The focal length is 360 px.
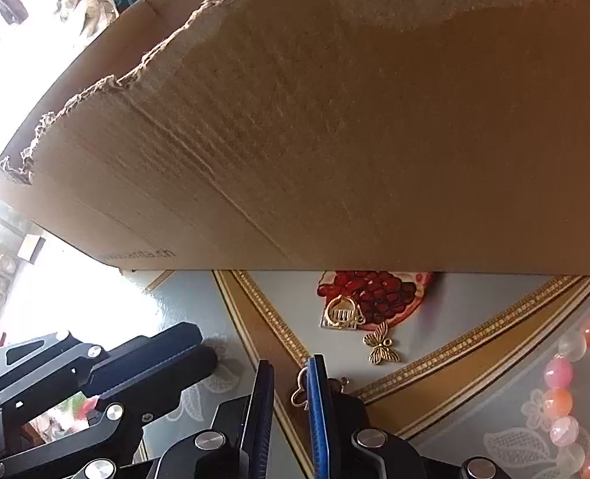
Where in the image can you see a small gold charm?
[299,395]

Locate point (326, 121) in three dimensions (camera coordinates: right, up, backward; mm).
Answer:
(7, 26, -74)

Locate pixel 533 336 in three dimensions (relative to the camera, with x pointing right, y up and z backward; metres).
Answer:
(0.081, -0.030, -0.097)

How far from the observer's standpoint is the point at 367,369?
0.392ft

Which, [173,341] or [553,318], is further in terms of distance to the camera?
[173,341]

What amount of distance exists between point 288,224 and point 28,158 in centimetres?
10.6

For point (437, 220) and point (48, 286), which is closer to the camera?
point (437, 220)

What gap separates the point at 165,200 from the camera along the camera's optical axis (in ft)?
0.401

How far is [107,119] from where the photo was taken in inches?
3.29

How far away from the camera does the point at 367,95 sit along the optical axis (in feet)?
0.212

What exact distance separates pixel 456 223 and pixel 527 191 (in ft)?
0.082

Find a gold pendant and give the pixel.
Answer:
(342, 314)

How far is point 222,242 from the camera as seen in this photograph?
0.146 m

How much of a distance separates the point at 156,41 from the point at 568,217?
1.055 ft

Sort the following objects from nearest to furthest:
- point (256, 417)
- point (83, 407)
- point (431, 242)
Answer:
point (256, 417), point (431, 242), point (83, 407)

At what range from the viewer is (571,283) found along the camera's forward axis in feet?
0.322

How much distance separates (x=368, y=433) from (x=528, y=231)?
7.2 cm

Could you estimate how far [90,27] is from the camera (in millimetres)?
1482

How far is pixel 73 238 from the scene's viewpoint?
7.47 inches

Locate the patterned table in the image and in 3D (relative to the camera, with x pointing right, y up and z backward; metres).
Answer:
(486, 380), at (0.063, -0.044, -0.098)
